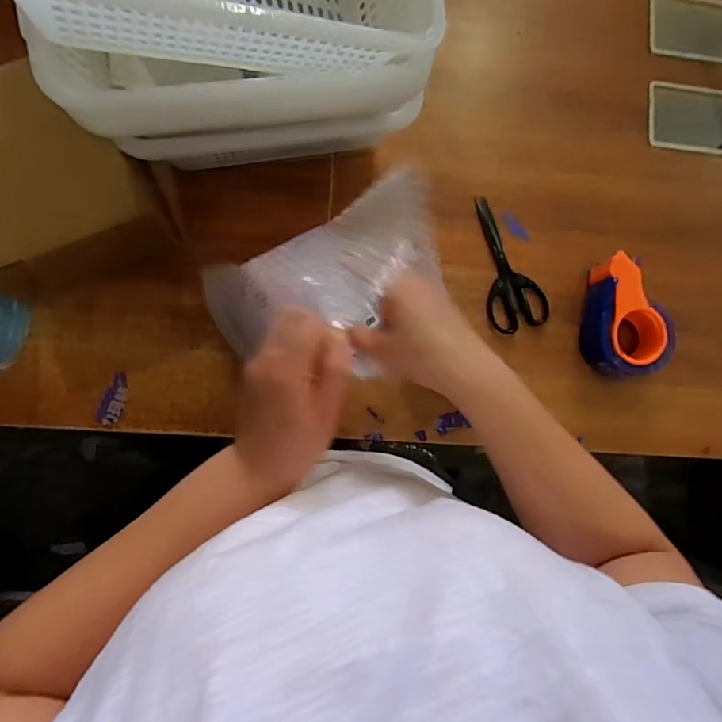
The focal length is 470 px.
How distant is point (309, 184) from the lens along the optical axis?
66.3cm

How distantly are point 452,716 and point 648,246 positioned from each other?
2.939 feet

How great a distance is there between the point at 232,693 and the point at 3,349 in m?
0.571

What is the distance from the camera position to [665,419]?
0.674 meters

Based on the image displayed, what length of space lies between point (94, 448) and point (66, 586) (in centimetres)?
115.6

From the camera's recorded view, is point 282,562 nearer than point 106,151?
Yes

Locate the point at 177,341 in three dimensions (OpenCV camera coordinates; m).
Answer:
(-0.239, -0.025, 0.629)

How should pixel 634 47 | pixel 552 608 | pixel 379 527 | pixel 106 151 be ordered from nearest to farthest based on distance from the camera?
pixel 552 608
pixel 379 527
pixel 106 151
pixel 634 47

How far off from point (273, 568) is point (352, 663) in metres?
0.059

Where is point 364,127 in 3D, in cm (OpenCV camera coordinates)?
(0.5, -26.3, 54.6)

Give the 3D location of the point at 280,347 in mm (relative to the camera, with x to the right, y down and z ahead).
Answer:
(-49, -8, 288)

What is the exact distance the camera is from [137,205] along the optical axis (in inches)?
21.11

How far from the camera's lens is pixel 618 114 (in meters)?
0.746

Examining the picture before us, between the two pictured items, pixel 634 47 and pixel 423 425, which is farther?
pixel 634 47

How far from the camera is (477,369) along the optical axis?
0.345 metres

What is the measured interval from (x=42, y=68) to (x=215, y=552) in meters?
0.437

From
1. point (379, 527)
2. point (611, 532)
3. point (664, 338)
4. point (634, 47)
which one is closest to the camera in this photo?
point (379, 527)

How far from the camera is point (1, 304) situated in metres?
0.580

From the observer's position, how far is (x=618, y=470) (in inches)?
56.41

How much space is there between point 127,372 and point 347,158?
1.378ft

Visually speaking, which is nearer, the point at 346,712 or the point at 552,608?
the point at 346,712

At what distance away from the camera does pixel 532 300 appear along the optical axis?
2.164 ft

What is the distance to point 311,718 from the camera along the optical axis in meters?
0.165
